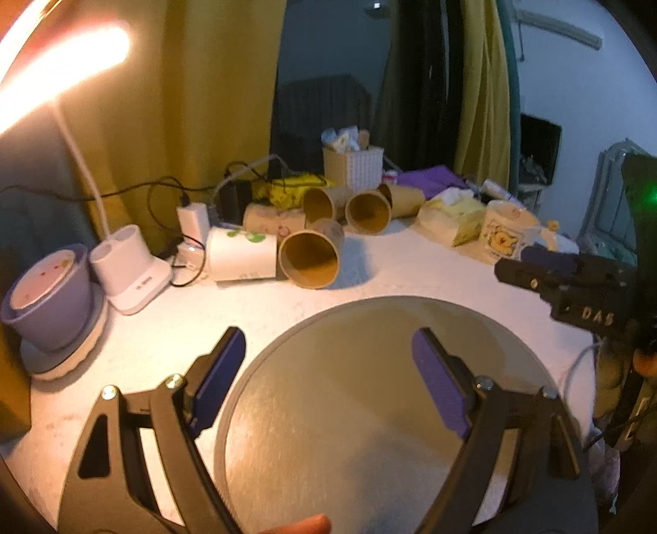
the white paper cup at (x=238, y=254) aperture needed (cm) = 5.7
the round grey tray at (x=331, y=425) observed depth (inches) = 6.3
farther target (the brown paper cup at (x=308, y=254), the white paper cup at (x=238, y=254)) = brown paper cup
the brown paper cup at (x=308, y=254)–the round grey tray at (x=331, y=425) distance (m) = 0.206
